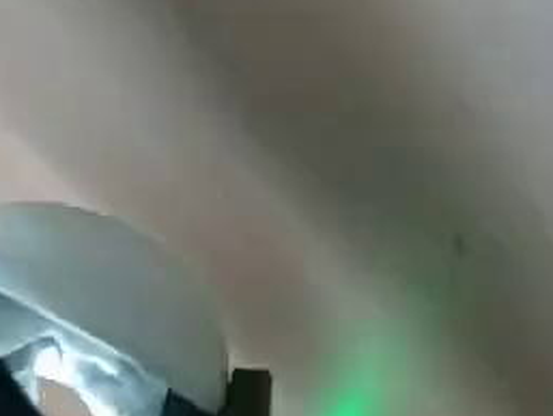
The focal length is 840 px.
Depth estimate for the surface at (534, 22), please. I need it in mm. 305 mm
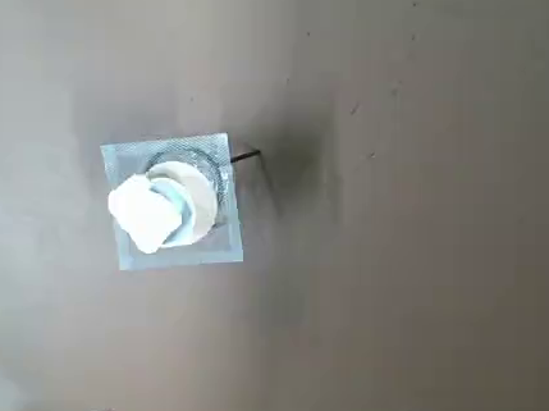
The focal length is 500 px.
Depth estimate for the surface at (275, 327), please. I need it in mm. 639 mm
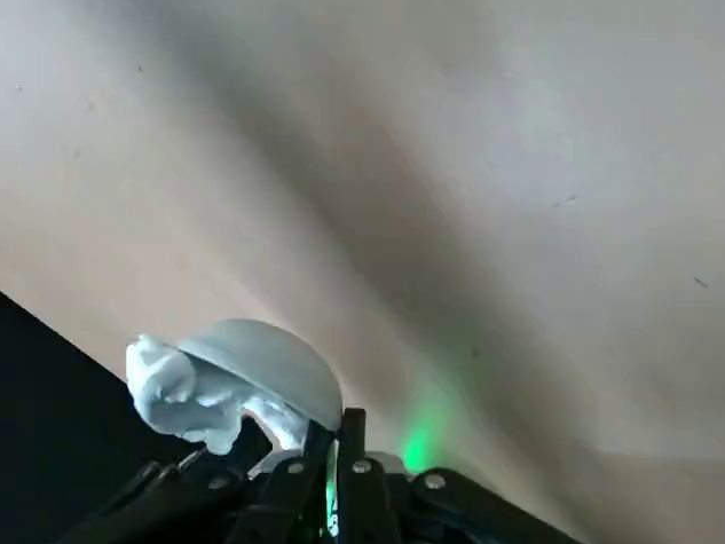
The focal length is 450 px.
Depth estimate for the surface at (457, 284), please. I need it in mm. 379 mm
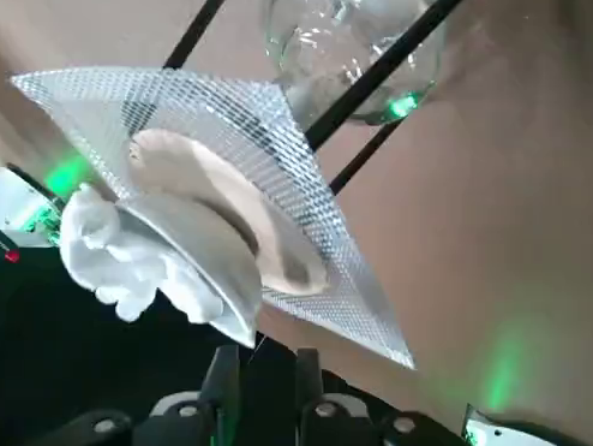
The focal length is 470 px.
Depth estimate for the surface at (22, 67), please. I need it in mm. 499 mm
